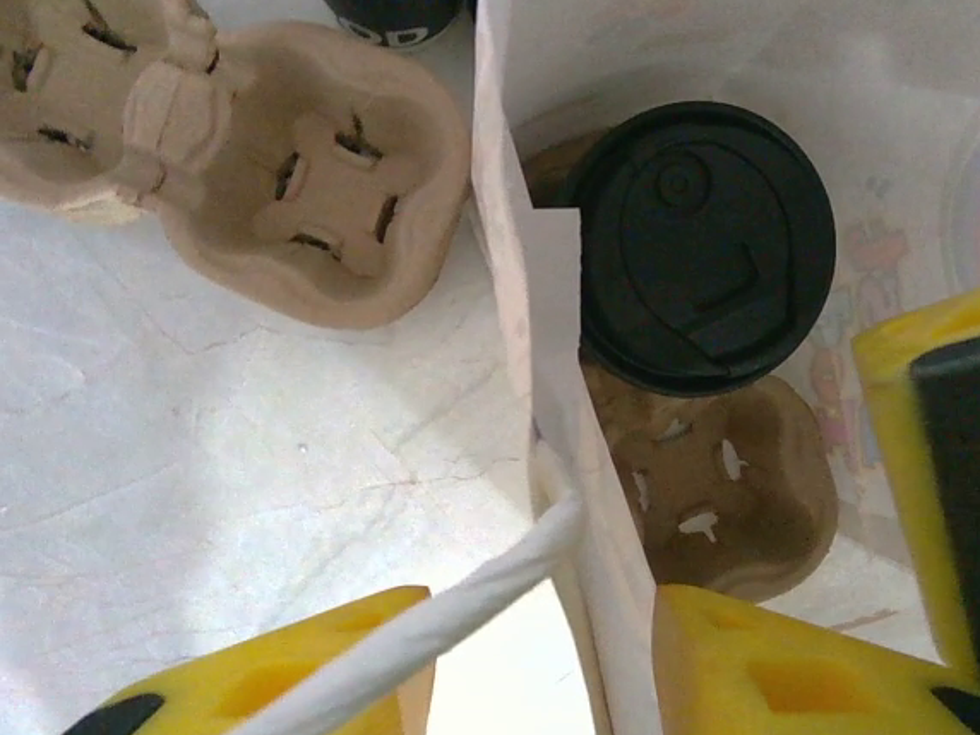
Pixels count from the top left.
1. If the camera moved only as far as the moulded brown pulp cup carrier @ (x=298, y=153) is away, would it still fall short of the black lid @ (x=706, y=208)?
No
2. Suppose you skip the black lid except when it is farther from the camera than the moulded brown pulp cup carrier. Do you skip the black lid?
Yes
3. To crop this photo so the moulded brown pulp cup carrier is cut out but the black lid stays in, which side should be trimmed: left or right?
Left
4. Would pushing the moulded brown pulp cup carrier toward the black lid send it rightward in this image?
Yes
